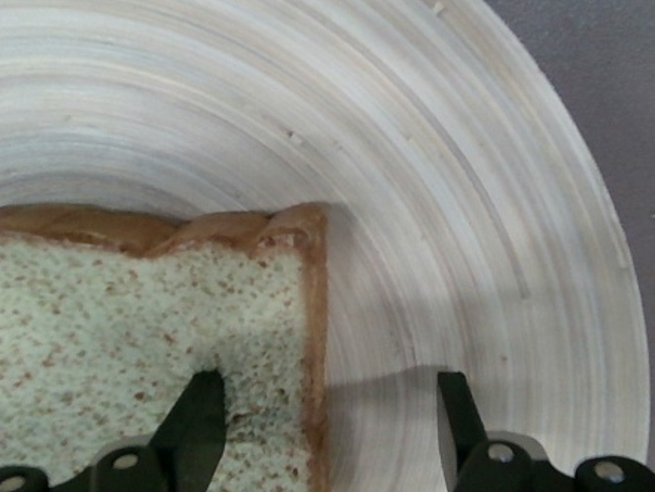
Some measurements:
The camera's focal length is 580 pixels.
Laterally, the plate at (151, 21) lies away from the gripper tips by 1.6 in to the left.
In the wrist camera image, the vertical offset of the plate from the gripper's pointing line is 4.0 in up.
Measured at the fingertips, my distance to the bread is 3.0 in.
